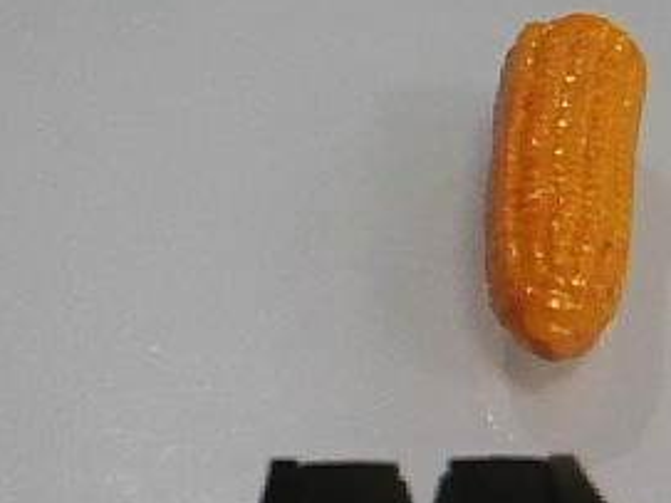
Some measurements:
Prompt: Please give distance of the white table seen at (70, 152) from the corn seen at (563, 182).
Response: Going straight from the white table seen at (70, 152) to the corn seen at (563, 182) covers 16.2 centimeters.

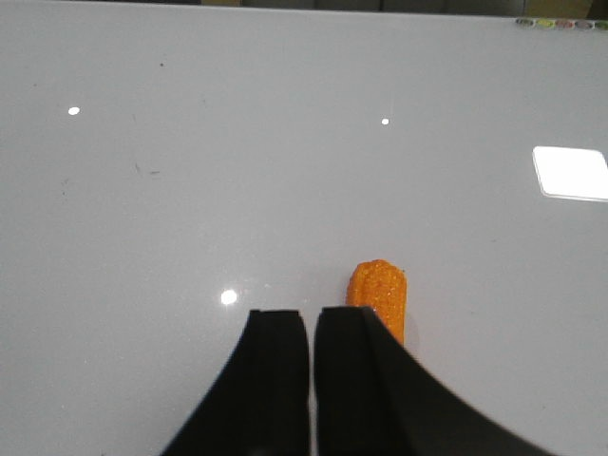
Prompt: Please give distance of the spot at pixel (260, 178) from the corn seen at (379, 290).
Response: Going straight from the spot at pixel (260, 178) to the corn seen at (379, 290) covers 19.6 centimeters.

